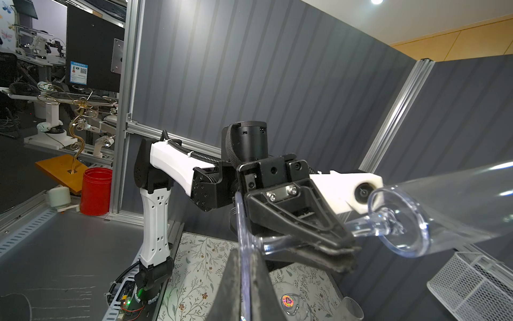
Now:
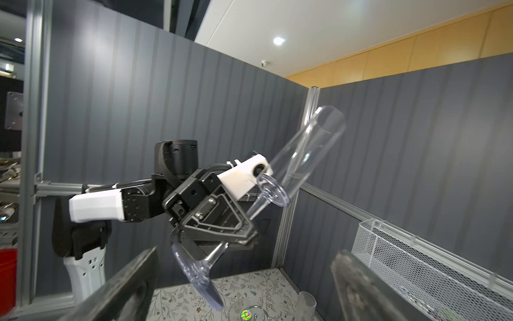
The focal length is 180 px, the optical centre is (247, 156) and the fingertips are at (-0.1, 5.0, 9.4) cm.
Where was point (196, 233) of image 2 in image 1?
[261, 211]
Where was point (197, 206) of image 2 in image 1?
[272, 187]
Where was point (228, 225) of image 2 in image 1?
[308, 220]
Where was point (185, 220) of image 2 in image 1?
[252, 192]
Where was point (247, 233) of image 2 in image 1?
[340, 243]
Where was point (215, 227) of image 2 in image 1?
[289, 215]
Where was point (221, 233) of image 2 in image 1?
[295, 225]
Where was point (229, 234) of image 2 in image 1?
[308, 231]
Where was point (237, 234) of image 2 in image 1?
[321, 236]
